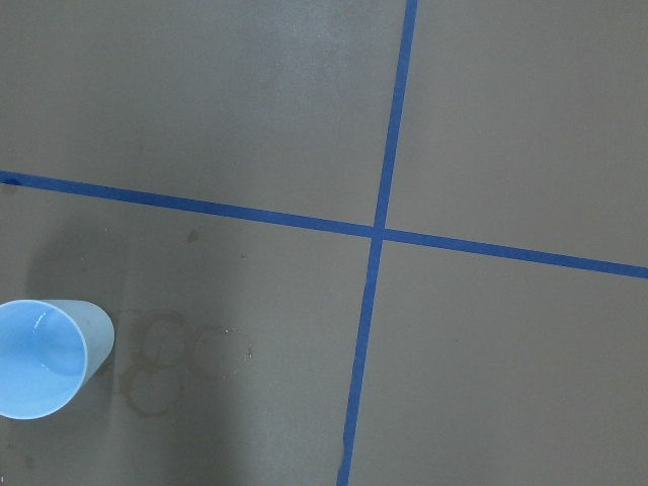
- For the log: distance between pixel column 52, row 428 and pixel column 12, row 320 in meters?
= 0.102
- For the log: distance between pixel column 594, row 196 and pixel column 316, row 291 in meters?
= 0.268
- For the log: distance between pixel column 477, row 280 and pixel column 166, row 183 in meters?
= 0.281
